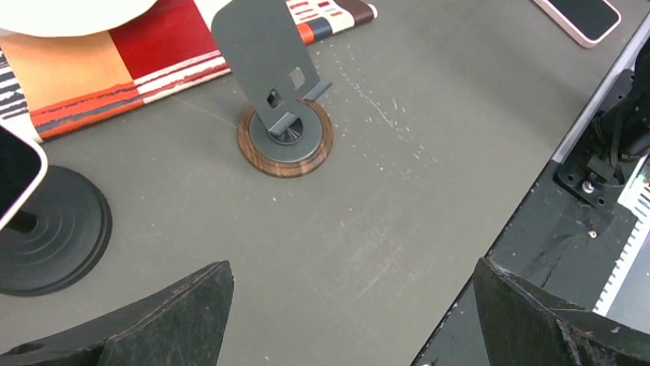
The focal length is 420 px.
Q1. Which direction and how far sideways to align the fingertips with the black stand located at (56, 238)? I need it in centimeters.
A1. 24.0 centimeters left

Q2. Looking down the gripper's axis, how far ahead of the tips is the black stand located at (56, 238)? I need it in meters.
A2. 0.120 meters

